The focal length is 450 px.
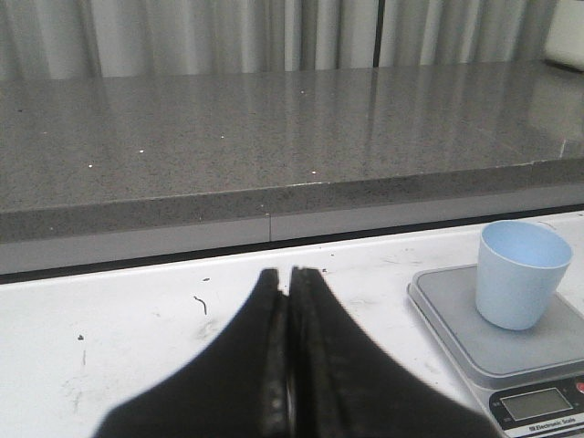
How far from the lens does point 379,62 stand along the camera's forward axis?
3.918 feet

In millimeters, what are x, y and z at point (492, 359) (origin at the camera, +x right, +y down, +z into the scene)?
(173, 140, 392)

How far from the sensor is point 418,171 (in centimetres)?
60.1

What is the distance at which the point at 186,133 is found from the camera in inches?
28.55

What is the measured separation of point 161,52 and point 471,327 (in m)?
0.97

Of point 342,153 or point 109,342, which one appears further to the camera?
point 342,153

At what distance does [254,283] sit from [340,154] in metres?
0.23

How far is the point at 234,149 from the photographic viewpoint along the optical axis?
66.6 centimetres

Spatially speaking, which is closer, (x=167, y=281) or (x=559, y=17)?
(x=167, y=281)

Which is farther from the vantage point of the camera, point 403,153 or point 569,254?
point 403,153

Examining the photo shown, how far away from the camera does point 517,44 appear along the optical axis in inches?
49.06

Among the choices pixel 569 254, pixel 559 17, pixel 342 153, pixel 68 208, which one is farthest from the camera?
pixel 559 17

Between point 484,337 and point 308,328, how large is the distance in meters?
0.38

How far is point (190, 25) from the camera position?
1042 mm

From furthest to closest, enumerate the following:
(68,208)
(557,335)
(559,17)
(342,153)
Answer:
(559,17) > (342,153) > (68,208) > (557,335)

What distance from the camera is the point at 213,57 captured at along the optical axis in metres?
1.12

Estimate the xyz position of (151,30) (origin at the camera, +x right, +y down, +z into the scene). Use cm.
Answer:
(-34.2, -40.6, 108.8)

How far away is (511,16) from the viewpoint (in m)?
1.21

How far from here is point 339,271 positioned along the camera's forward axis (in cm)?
56.1

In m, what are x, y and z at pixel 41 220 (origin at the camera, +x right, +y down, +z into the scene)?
(-0.287, 0.025, 0.515)

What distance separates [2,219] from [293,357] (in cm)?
51.9

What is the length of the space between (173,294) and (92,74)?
2.580 ft

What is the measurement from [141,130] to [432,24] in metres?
0.81
